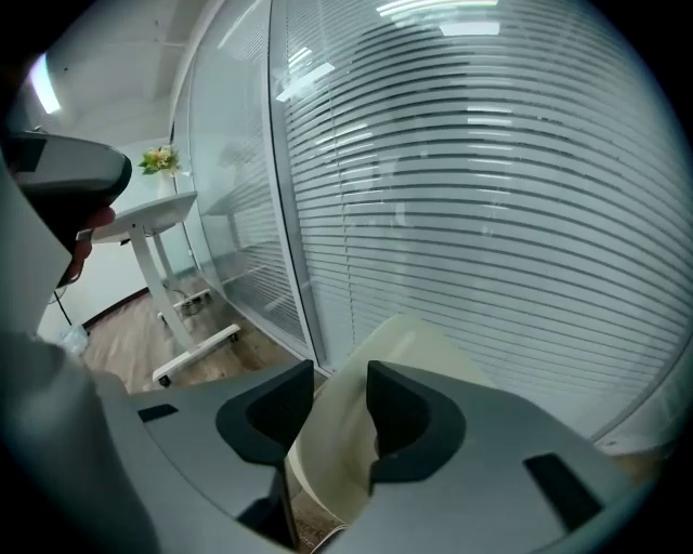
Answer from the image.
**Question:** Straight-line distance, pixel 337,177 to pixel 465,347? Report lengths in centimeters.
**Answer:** 39.9 centimeters

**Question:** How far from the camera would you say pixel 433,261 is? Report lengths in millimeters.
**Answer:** 234 millimeters

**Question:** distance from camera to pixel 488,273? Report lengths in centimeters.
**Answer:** 19.0 centimeters

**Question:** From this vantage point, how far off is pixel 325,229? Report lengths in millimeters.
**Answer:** 342 millimeters

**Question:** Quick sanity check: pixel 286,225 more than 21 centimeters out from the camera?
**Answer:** Yes

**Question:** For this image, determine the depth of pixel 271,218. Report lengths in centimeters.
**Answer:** 41.3 centimeters

